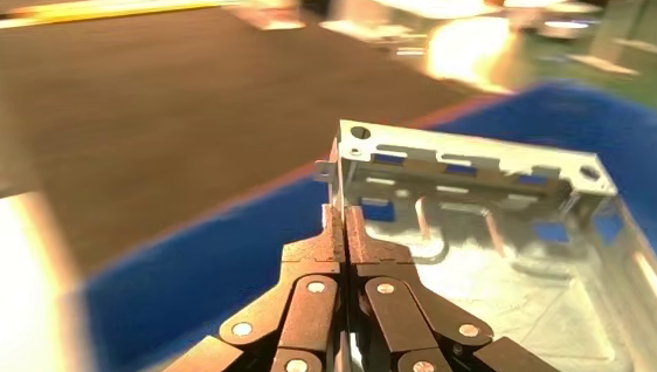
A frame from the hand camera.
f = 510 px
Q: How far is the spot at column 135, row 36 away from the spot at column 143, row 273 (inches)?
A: 30.5 inches
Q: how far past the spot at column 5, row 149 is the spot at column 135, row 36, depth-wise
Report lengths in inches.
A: 14.7 inches
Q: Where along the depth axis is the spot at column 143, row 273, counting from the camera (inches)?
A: 13.4 inches
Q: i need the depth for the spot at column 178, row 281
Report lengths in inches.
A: 14.1 inches
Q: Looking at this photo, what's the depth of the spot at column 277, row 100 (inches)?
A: 30.5 inches
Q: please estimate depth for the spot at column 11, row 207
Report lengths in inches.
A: 33.0 inches
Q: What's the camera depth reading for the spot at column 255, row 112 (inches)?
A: 29.0 inches
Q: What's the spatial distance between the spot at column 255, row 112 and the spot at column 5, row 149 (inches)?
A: 12.8 inches
